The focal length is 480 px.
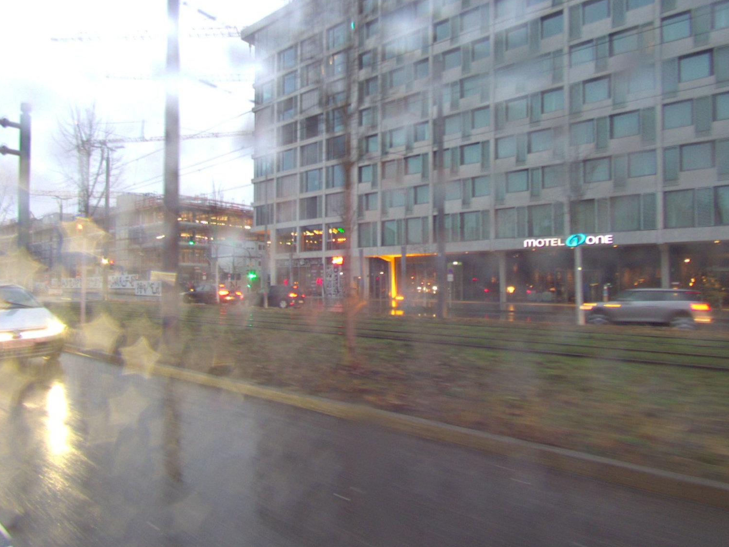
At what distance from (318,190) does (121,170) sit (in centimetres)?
4114

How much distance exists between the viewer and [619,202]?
33.9m

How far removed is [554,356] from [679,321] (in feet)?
32.9

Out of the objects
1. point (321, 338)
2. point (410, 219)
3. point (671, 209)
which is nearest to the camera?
point (321, 338)

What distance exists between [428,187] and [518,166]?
26.7 ft

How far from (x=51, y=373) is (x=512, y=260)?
36772 millimetres

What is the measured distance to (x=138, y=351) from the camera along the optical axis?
9303mm

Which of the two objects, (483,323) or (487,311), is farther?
(487,311)

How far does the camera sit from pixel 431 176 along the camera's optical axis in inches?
1691

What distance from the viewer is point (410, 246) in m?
44.1

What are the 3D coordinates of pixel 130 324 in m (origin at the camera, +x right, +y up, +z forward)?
(-7.77, -1.64, 15.75)

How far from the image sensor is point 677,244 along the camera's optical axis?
3335cm

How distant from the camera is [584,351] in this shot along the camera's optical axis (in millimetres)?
8927

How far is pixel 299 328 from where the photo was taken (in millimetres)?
13796

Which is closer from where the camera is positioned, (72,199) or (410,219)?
(72,199)

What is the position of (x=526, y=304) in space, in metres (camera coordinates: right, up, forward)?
(13.12, -2.41, 39.63)

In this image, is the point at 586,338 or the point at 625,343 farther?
the point at 586,338

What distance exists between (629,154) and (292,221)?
118 ft

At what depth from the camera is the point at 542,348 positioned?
941 cm

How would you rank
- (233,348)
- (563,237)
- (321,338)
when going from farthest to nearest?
(563,237), (321,338), (233,348)

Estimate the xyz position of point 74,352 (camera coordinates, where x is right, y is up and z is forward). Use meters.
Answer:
(-5.82, -1.54, 9.47)

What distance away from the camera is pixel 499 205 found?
128 feet

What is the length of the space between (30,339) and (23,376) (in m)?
0.89
